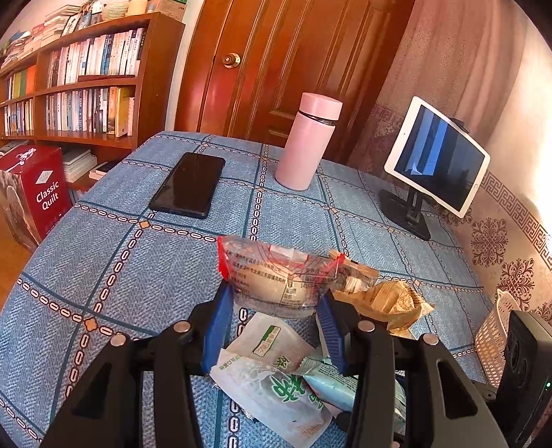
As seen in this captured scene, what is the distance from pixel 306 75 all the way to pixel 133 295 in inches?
36.65

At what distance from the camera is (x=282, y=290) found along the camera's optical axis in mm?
96

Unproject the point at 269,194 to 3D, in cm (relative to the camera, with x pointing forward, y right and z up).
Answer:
(33.7, -1.0, 4.4)

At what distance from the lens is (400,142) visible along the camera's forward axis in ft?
1.137

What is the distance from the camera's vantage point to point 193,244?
22.2 cm

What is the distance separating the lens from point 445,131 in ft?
1.017

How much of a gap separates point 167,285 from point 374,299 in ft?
0.604

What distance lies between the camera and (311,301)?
0.099 metres

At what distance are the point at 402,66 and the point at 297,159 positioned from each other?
597 mm

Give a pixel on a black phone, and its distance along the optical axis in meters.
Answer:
(188, 185), 0.286 meters

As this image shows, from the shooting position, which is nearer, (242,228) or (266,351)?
(266,351)

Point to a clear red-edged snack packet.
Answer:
(280,278)

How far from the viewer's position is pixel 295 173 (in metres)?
0.357

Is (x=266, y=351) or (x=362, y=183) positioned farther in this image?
(x=362, y=183)

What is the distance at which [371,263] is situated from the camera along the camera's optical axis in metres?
0.286

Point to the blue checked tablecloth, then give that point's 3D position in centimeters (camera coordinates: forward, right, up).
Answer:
(130, 267), at (17.4, -13.7, -4.0)

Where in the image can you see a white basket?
(495, 339)

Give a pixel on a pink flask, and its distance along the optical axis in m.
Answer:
(309, 142), 0.322 m

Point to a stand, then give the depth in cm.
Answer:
[414,216], 40.9 cm

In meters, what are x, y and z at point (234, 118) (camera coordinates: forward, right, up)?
(0.874, -0.177, 0.460)

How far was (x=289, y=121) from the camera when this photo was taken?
0.879 meters

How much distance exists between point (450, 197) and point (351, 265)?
331 mm
